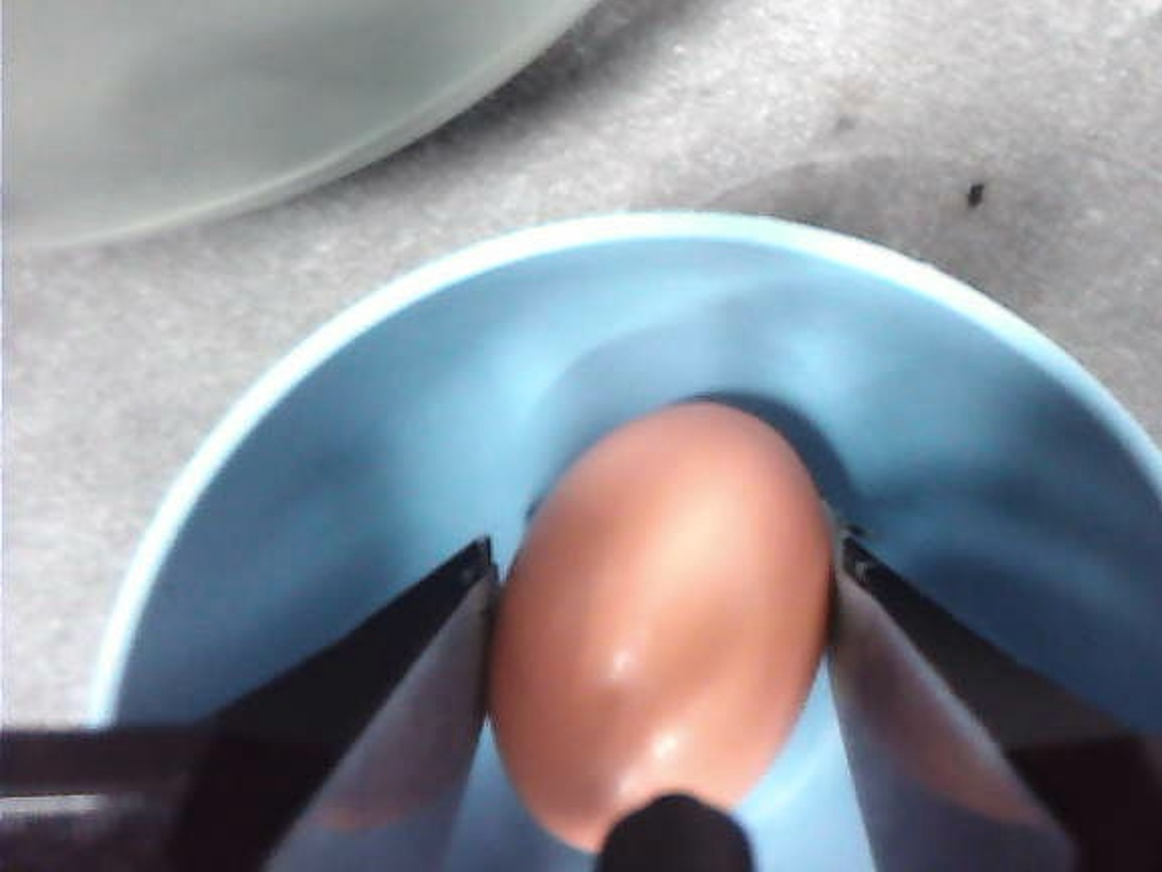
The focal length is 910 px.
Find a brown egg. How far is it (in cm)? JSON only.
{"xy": [666, 604], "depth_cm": 10.6}
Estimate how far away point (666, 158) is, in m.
0.15
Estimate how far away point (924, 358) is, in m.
0.10
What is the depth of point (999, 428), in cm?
10.6
